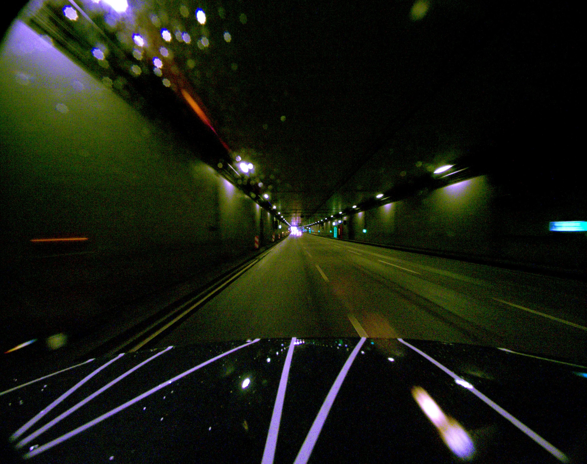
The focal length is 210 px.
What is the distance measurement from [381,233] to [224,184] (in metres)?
17.0

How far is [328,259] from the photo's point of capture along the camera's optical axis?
13.3 m

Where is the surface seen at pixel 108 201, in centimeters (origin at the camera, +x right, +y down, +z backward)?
(-351, -61, -389)

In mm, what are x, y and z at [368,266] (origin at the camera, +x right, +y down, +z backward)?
(3710, 1617, -10377)

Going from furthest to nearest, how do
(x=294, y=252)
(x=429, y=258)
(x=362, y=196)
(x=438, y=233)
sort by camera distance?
(x=362, y=196) > (x=294, y=252) > (x=438, y=233) > (x=429, y=258)

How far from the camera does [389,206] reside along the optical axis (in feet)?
64.8

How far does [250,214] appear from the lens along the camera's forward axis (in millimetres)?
16233

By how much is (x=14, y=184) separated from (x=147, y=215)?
2.33m

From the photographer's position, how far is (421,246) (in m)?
14.6

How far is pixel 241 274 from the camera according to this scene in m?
8.50

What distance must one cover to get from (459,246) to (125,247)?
46.9 ft

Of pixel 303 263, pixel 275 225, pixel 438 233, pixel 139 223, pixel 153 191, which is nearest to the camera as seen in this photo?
pixel 139 223

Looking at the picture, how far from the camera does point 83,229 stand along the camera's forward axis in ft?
11.2

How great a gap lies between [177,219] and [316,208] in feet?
76.3

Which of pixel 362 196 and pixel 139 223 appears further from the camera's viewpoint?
pixel 362 196

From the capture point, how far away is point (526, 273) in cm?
765

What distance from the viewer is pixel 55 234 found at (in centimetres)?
303

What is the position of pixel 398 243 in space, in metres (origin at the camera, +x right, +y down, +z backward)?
(8.99, 0.82, -17.82)

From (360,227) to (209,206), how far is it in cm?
2341

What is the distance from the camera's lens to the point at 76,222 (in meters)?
3.32

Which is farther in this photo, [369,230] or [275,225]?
[275,225]

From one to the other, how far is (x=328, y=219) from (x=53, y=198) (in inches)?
1934

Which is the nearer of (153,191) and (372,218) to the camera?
(153,191)
